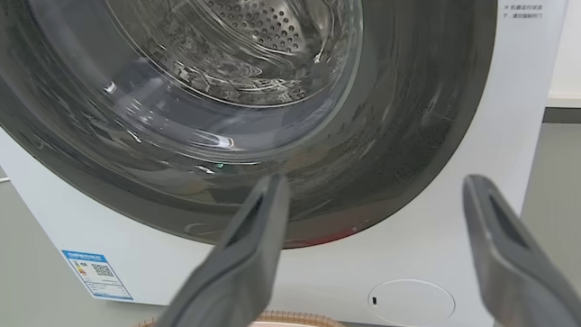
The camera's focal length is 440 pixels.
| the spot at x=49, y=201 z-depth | 62.1 cm |
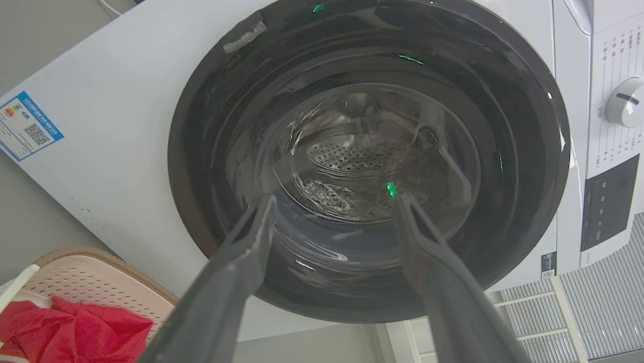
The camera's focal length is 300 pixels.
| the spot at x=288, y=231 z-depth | 47.6 cm |
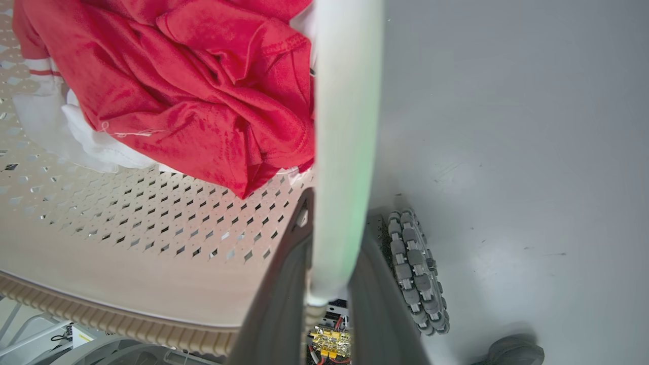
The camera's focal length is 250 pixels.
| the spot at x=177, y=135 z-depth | 17.5 cm |
